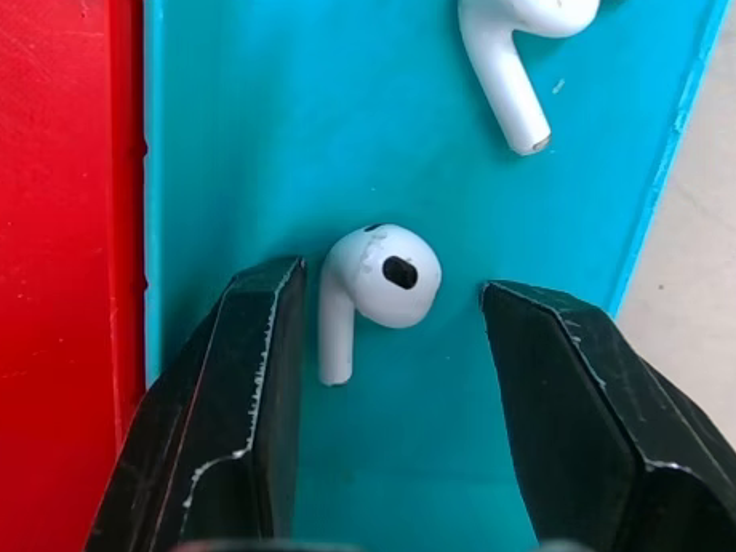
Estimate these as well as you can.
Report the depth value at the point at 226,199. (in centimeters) Relative to the camera, the point at 226,199 sits at a depth of 9.8 centimeters.
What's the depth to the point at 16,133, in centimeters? The camera is separated from the point at 16,133 by 9.4 centimeters.
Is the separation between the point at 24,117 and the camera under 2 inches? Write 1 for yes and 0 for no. 0
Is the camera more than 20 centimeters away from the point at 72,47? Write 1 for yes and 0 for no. 0
